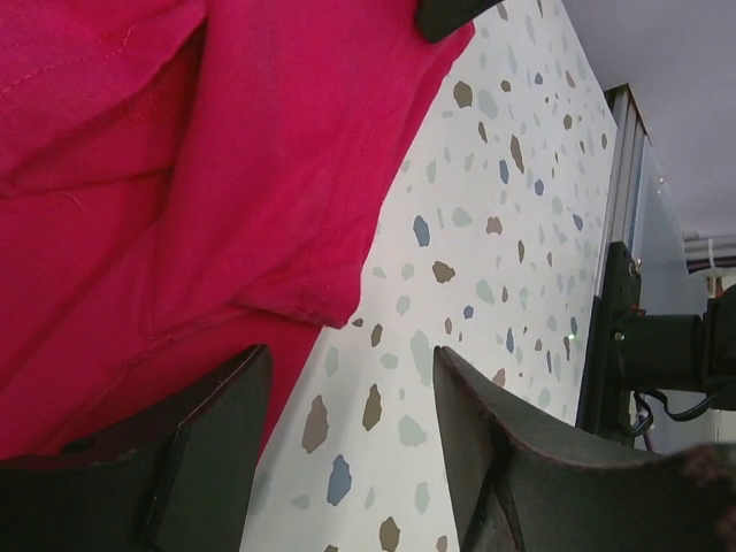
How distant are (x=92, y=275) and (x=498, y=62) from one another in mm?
278

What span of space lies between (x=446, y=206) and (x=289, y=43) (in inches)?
4.77

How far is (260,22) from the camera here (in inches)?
5.63

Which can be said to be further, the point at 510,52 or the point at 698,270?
the point at 698,270

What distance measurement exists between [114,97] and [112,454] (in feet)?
0.297

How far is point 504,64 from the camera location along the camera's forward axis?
302 millimetres

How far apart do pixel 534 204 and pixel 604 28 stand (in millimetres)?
260

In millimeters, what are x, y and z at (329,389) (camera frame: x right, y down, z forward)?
(-18, 43, 178)

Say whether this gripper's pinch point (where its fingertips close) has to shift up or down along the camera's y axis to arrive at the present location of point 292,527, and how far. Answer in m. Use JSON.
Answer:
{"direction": "down", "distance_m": 0.065}

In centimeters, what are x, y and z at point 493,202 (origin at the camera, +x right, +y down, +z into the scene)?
(7.4, -4.8, 27.9)

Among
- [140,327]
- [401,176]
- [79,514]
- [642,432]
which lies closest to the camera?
[79,514]

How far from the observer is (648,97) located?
0.495 meters

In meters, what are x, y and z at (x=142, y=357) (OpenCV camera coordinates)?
(-0.063, 0.021, 0.120)

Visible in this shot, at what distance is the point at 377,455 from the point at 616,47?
47.9cm

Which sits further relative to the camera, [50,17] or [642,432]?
[642,432]

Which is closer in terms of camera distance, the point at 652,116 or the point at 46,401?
the point at 46,401

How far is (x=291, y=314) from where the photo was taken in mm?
150

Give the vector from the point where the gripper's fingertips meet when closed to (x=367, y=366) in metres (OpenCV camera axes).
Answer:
(0.005, 0.013, 0.045)

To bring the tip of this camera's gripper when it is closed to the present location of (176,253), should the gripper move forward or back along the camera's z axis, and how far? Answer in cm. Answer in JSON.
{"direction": "back", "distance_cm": 2.7}

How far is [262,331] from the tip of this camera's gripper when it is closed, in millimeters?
31

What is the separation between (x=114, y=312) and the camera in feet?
0.390

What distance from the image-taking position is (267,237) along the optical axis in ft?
0.463

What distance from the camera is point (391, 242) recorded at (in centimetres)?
20.9

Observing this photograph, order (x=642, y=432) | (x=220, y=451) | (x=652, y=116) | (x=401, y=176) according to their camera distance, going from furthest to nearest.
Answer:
(x=652, y=116), (x=642, y=432), (x=401, y=176), (x=220, y=451)

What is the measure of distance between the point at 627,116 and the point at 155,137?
0.518 meters

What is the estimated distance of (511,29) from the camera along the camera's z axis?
31.5cm

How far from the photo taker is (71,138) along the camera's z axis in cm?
11.0
